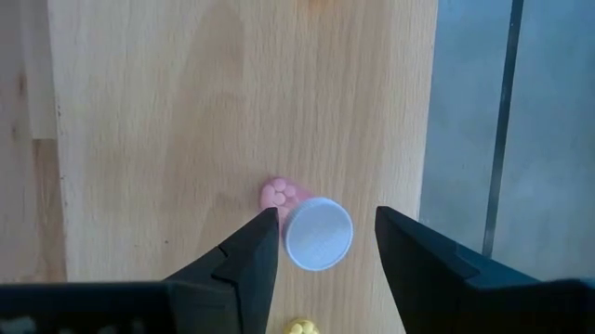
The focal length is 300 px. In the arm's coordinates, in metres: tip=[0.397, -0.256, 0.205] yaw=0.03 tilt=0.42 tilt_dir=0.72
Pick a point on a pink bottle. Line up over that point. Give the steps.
Pink bottle: pixel (317, 231)
Going straight down, the gripper lands at: (332, 217)
Gap right in the image ~ -0.005 m
Gap up in the image ~ -0.005 m
Image right, in the arm's axes = (cos(yaw), sin(yaw)) = (cos(0.03), sin(0.03)) = (1.000, 0.030)
Image up, in the arm's axes = (-sin(yaw), cos(yaw)) = (-0.030, 1.000)
Move = gap right * image right + gap up * image up = -0.005 * (1.000, 0.030) + (-0.005) * (-0.030, 1.000) = (-0.005, -0.005) m
Target = tip + move = (0.397, -0.256) + (-0.005, -0.005) = (0.392, -0.261) m
Length of the move = sqrt((-0.005)**2 + (-0.005)**2) = 0.007 m
Lined up before moving (within 0.02 m)? 0.007 < 0.02, so yes
